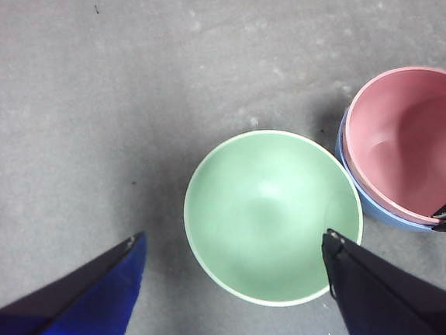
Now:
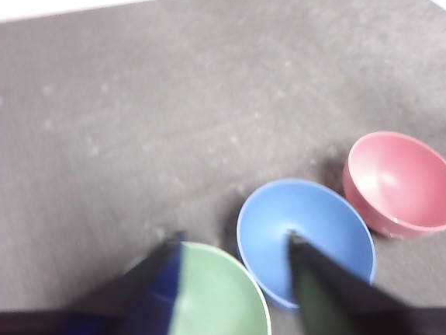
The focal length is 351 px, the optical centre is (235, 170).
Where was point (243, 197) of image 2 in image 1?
[348, 98]
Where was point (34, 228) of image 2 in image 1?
[135, 95]
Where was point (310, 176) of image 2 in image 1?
hidden
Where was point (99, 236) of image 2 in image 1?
[194, 114]
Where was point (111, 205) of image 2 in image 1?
[208, 85]
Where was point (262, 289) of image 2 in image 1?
[359, 193]
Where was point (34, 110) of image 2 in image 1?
out of view
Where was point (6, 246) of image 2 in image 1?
[110, 107]
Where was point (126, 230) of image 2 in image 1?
[221, 112]
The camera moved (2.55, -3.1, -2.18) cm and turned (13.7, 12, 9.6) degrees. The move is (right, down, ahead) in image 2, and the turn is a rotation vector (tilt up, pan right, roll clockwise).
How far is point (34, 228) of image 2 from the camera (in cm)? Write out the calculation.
Same point in image 1: (135, 95)
Lens distortion: small
With the camera's turn undone = (135, 95) rotated by (-13.7, -12, -9.6) degrees = (47, 203)
Disparity in y = 203 − 228 = -25 px
Pixels from centre = 203 − 170 = 33 px
Depth = (focal length × move down − pixels from centre × move ahead) / disparity = (351 × (-3.1) − 33 × (-2.18)) / (-25) = (-1088.1 − (-71.94)) / (-25) = -1016.16 / (-25) = 40.6 cm
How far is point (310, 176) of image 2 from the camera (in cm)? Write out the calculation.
Same point in image 1: hidden, so can't triangulate
Depth ≈ 52.5 cm
